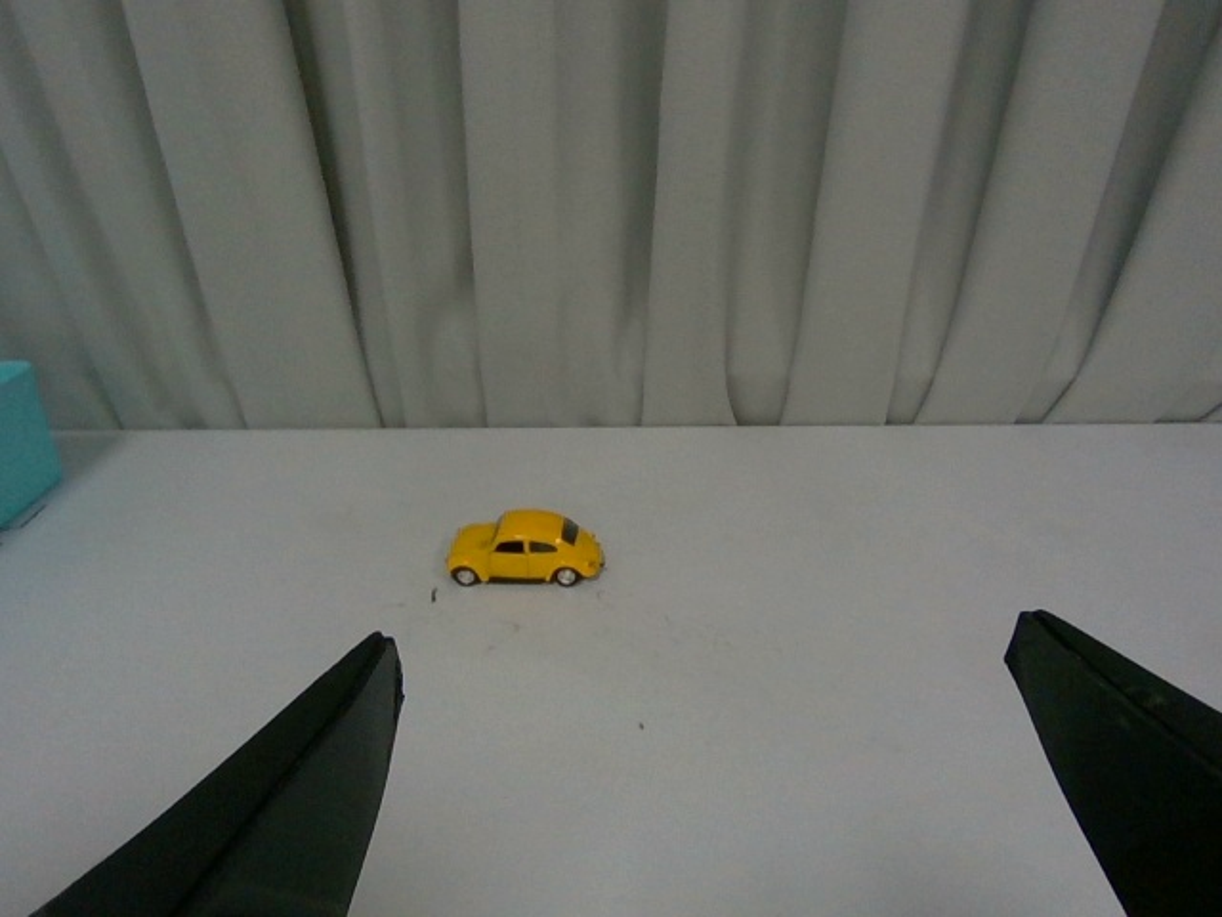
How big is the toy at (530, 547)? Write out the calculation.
Physical size: about 9.9 cm
Opposite edges: (451, 547), (600, 547)
Size in pixels = 600 - 451 = 149 px
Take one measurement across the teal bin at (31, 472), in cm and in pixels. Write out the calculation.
Physical size: about 11.0 cm
Opposite edges: (30, 367), (30, 507)
Size in pixels = 507 - 367 = 140 px
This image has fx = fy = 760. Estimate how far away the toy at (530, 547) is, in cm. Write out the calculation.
Depth = focal length * physical size / size in pixels = 760 * 9.9 / 149 = 50.5 cm
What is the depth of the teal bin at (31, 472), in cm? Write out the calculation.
Depth = focal length * physical size / size in pixels = 760 * 11.0 / 140 = 59.7 cm
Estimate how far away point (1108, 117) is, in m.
0.53
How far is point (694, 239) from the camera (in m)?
0.57
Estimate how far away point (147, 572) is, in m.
0.54
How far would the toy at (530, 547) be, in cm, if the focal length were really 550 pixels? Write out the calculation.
Depth = focal length * physical size / size in pixels = 550 * 9.9 / 149 = 36.5 cm
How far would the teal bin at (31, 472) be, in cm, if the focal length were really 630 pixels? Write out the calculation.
Depth = focal length * physical size / size in pixels = 630 * 11.0 / 140 = 49.5 cm
